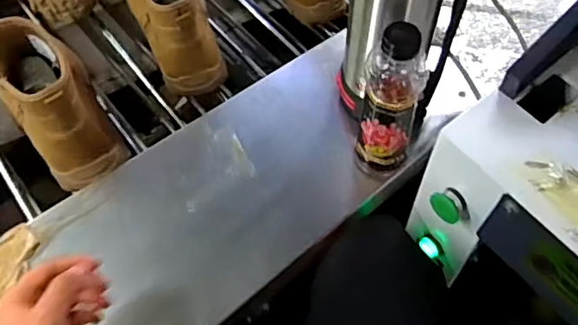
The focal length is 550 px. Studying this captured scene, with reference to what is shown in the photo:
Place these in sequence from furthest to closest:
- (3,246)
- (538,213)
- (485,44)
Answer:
(485,44) → (3,246) → (538,213)

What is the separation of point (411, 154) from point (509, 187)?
0.201 m

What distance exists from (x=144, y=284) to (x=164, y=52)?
301 millimetres

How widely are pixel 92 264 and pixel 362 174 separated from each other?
1.128ft

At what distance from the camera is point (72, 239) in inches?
26.39

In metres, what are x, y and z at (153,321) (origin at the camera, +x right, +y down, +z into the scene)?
(-0.140, 0.165, 0.636)

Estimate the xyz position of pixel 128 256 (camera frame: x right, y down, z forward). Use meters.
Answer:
(-0.176, 0.102, 0.665)

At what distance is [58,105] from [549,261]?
0.537 metres

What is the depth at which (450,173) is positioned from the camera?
23.72 inches

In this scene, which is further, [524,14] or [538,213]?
[524,14]

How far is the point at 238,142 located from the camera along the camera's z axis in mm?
736

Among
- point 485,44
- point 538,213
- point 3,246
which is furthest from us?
point 485,44

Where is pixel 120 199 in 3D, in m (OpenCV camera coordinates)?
(-0.198, 0.040, 0.699)

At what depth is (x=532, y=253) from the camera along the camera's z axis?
546 millimetres

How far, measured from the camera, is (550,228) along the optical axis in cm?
51.2

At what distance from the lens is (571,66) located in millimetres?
604

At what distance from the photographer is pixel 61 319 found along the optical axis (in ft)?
1.591

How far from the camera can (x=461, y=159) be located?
559mm

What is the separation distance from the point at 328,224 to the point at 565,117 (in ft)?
0.999

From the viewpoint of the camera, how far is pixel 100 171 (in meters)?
0.717

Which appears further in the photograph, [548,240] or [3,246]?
[3,246]

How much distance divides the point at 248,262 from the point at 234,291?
0.114 ft
